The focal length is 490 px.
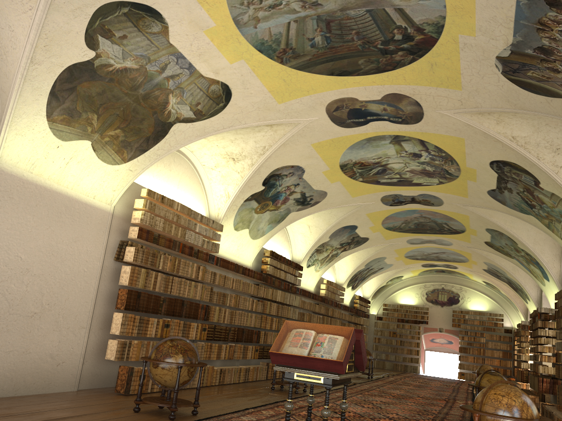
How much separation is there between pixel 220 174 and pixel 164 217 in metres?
3.06

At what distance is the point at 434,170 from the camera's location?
51.6 ft

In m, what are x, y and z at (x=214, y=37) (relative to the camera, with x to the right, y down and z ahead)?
(-1.28, -3.55, 9.41)

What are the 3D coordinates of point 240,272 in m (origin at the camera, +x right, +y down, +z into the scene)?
(-1.37, 1.77, 16.57)

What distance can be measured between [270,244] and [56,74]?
503 inches

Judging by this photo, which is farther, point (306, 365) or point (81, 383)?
point (81, 383)

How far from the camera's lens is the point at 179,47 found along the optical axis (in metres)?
9.46

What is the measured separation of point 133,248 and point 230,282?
487 cm

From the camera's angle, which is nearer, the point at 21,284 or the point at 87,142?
the point at 21,284

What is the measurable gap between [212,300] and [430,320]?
2603cm

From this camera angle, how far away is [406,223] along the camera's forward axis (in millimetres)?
23083

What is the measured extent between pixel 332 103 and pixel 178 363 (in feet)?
23.5

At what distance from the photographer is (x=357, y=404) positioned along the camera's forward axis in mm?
13722

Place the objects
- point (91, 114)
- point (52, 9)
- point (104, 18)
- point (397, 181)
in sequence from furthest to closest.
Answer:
point (397, 181) → point (91, 114) → point (104, 18) → point (52, 9)

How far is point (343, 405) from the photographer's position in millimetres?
8739

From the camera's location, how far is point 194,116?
1146 cm

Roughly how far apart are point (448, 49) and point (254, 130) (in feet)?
18.7

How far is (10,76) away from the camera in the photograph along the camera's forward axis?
27.7ft

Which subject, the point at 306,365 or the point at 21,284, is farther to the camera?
the point at 21,284

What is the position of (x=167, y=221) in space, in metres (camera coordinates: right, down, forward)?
(-3.04, 0.03, 13.01)

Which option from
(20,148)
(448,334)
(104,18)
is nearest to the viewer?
(104,18)

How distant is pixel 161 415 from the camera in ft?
29.5

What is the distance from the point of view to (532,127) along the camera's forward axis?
11058 mm
